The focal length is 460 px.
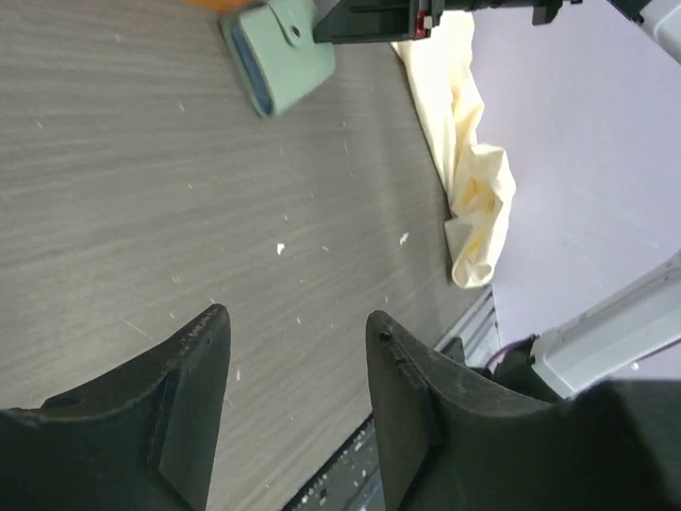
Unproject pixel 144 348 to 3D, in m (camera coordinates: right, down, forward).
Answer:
(-0.115, 0.055, 0.260)

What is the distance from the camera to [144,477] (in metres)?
0.07

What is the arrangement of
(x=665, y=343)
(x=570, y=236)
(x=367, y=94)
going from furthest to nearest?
1. (x=570, y=236)
2. (x=367, y=94)
3. (x=665, y=343)

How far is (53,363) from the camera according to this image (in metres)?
0.22

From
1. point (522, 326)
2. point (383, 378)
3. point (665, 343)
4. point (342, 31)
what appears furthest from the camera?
point (522, 326)

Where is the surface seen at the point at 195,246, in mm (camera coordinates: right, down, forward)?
(-96, -6, 297)

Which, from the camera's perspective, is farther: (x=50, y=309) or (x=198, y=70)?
(x=198, y=70)

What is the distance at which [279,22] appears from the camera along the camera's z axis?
35.3cm

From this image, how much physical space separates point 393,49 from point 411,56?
25 mm

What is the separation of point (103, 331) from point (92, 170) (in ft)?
0.29

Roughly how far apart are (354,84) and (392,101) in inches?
3.47

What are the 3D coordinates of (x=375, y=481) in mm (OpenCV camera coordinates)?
(34, 228, 463)

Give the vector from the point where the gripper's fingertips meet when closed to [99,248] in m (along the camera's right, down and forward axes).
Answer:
(-0.117, -0.023, 0.093)

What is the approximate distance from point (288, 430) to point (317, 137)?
0.848 feet

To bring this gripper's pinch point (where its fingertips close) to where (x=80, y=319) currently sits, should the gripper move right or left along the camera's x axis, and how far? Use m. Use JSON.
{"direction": "left", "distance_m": 0.121}

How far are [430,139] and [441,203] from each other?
93 millimetres

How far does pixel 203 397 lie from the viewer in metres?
0.11

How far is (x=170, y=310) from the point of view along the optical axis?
0.909 feet

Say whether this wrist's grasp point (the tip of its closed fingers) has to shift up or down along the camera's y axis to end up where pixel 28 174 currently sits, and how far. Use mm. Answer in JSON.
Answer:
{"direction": "up", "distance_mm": 59}

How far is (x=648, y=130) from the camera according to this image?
2.252ft

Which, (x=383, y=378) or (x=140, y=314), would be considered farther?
(x=140, y=314)

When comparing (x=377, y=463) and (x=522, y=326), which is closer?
(x=377, y=463)

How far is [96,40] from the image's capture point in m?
0.25

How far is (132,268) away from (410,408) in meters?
0.22

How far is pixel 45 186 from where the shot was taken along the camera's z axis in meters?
0.22

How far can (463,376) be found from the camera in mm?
88

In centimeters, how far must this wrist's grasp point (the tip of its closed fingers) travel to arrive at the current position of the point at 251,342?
19.8
